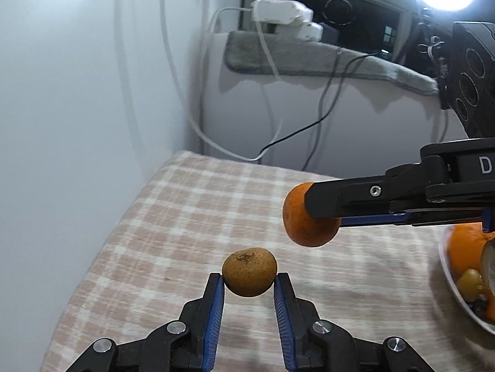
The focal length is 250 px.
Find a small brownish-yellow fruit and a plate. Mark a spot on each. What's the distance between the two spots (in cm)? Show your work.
Small brownish-yellow fruit: pixel (248, 269), depth ≈ 11.7 cm
Plate: pixel (444, 238), depth ≈ 23.4 cm
Difference in the image plane ≈ 24.1 cm
Depth difference = 23.4 - 11.7 = 11.7 cm
Straight-line distance = √(difference in the image plane² + depth difference²) = √(24.1² + 11.7²) = 26.8 cm
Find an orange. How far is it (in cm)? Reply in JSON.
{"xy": [308, 231], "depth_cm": 13.7}
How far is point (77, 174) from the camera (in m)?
0.177
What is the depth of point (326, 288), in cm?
21.7
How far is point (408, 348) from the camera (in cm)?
6.1
